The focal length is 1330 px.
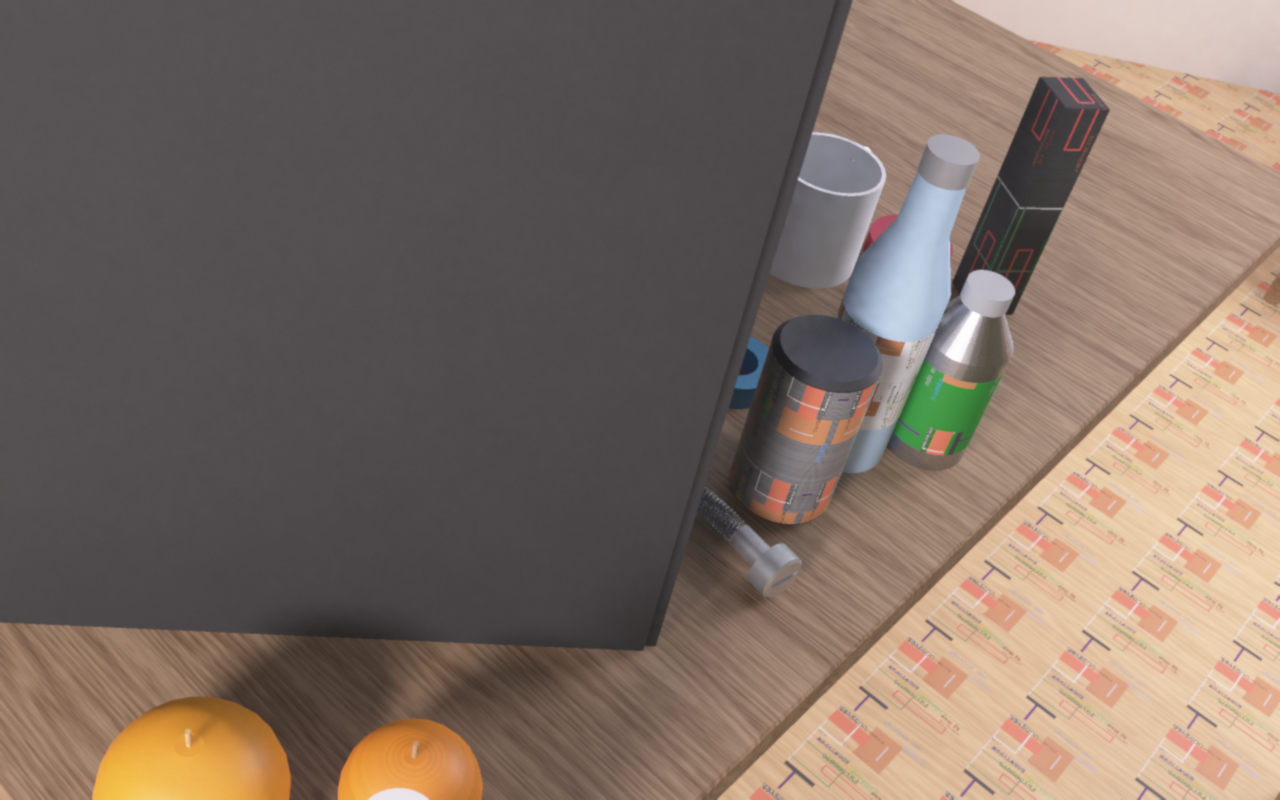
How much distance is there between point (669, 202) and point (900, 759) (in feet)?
3.829

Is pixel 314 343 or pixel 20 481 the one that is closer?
pixel 314 343

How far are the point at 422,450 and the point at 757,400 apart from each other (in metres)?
0.243

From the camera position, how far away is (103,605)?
2.222ft

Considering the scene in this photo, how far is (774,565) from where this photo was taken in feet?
2.504

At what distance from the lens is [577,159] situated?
51.3 centimetres

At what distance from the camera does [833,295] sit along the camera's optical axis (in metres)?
1.010

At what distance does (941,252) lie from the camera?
2.518 feet

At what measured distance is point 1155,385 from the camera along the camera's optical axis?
2153mm

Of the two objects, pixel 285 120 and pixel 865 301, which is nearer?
pixel 285 120

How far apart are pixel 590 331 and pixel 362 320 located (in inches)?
3.81

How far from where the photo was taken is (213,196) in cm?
51.2

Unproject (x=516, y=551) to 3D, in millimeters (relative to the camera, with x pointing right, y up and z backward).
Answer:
(-62, -77, -671)

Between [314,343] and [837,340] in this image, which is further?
[837,340]

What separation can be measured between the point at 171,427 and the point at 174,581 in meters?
0.111

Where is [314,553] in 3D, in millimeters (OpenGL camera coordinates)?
(-162, -76, -661)

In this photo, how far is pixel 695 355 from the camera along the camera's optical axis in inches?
23.14
